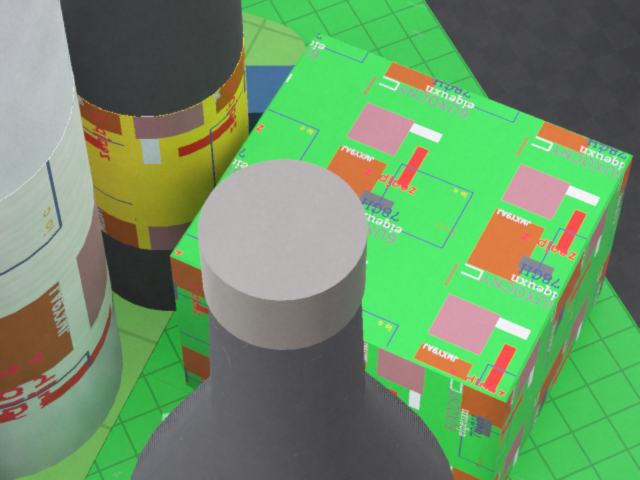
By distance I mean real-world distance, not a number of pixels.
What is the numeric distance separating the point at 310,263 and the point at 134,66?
0.794 feet

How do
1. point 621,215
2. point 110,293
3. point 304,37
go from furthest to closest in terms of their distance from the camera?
point 621,215 → point 304,37 → point 110,293

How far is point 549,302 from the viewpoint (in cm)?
57.7

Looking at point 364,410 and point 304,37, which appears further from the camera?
point 304,37

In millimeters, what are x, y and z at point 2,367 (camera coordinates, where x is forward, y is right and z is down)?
(577, -97, 39)

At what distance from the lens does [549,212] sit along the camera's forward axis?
1.954 ft

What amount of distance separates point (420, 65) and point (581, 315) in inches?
5.41

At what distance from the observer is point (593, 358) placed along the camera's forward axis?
2.177ft

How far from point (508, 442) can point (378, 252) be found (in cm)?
7.5

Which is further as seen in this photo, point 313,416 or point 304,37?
point 304,37

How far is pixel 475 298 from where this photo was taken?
57.8 centimetres

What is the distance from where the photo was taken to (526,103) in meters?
1.833

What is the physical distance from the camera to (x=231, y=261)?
32.9 centimetres

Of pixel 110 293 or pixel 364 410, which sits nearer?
pixel 364 410

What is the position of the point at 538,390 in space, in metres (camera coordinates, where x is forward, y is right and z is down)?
(0.621, 0.072, 0.050)

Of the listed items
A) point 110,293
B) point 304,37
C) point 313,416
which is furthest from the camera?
point 304,37

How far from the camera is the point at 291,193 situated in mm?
336

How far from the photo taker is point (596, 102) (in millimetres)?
1834

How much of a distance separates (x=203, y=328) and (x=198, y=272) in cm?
3.5

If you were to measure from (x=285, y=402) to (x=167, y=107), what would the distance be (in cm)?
23.5

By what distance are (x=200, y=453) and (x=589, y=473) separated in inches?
10.94

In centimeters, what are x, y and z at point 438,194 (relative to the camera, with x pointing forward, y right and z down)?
(59.9, 3.8, -1.4)

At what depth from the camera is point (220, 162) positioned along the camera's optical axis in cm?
61.3
